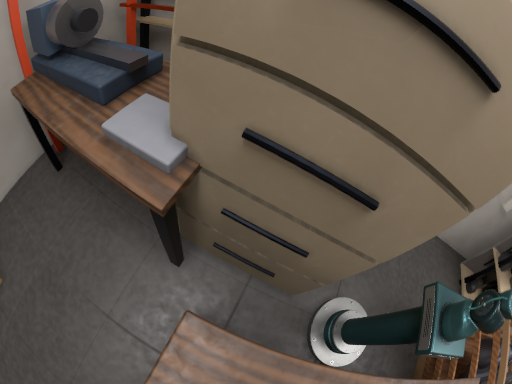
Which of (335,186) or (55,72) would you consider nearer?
(335,186)

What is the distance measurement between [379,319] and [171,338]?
0.94m

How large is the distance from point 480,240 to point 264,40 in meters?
3.14

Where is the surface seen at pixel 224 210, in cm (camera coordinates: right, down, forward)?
(-10.8, 6.3, 73.4)

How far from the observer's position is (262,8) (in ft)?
0.83

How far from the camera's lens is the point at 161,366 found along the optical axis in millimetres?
338

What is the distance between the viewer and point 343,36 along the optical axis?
24.3 cm

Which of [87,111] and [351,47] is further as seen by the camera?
[87,111]

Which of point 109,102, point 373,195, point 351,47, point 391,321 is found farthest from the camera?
point 391,321

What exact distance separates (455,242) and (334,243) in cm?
255.7

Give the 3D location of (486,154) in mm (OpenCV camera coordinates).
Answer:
(424, -69, 231)

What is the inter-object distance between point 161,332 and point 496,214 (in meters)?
3.15

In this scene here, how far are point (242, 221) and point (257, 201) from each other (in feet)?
0.42

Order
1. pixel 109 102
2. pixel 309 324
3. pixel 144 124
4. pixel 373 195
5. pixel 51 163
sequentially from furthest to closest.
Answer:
pixel 51 163 > pixel 309 324 > pixel 109 102 > pixel 144 124 > pixel 373 195

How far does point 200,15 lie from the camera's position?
11.44 inches

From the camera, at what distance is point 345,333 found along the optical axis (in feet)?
3.20

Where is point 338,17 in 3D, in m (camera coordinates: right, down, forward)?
(0.118, -0.249, 0.224)

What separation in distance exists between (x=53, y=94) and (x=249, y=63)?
975 millimetres

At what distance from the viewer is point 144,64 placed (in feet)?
2.21

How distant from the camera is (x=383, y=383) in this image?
0.40 m

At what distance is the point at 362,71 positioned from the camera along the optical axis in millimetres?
270

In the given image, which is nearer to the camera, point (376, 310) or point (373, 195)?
point (373, 195)

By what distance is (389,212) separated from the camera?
445 mm
